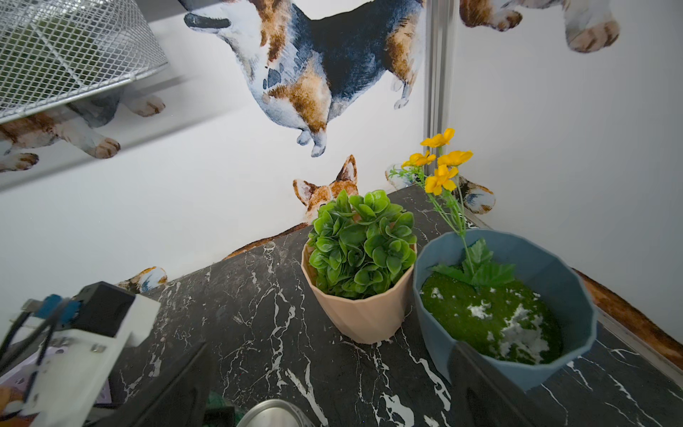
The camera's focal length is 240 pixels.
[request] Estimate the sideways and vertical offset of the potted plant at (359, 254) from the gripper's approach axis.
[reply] 2.8 centimeters to the right / 6.1 centimeters down
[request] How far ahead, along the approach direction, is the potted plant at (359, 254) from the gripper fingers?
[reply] 15.1 centimeters
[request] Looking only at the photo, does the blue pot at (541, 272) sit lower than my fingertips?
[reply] no
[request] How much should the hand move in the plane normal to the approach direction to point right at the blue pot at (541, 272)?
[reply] 20.8 centimeters to the right / 6.4 centimeters down
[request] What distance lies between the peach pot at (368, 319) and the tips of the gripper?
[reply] 17.7 centimeters
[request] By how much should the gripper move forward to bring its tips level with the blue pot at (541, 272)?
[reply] 12.9 centimeters
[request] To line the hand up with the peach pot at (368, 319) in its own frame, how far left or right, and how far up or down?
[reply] 3.9 centimeters to the right / 12.1 centimeters down
